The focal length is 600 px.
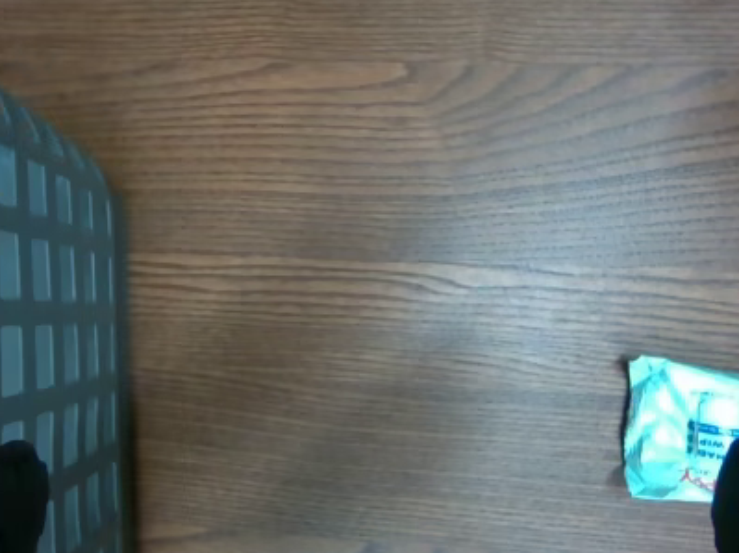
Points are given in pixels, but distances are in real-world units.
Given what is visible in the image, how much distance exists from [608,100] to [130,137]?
292 millimetres

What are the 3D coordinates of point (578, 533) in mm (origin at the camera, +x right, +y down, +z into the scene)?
(117, 144, 339)

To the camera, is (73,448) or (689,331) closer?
(73,448)

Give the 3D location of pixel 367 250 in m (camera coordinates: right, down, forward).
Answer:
(-0.001, -0.016, 0.358)

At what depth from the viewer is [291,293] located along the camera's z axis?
0.360 m

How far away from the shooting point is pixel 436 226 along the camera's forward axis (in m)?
0.355

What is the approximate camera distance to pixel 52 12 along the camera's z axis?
1.254 feet

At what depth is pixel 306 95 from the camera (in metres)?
0.366

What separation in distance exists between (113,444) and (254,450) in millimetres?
80

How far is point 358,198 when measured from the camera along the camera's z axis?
1.181ft

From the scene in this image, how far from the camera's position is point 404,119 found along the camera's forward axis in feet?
1.183

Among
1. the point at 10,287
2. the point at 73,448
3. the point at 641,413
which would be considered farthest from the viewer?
the point at 641,413

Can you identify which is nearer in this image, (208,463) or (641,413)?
(641,413)

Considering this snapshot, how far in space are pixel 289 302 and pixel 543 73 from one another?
0.668 feet

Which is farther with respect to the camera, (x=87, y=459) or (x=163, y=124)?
(x=163, y=124)

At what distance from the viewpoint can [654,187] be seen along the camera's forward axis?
347 millimetres

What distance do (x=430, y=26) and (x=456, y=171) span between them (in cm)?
9.1

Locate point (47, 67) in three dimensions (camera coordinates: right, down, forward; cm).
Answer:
(-20.8, -13.5, 38.0)

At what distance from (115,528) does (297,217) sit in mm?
196

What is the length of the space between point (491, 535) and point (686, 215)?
0.700ft

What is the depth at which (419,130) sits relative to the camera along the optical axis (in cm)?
36.0

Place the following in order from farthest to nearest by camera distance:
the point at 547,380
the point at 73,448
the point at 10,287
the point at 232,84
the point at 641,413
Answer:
the point at 232,84 → the point at 547,380 → the point at 641,413 → the point at 73,448 → the point at 10,287

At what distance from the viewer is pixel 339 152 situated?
14.27 inches
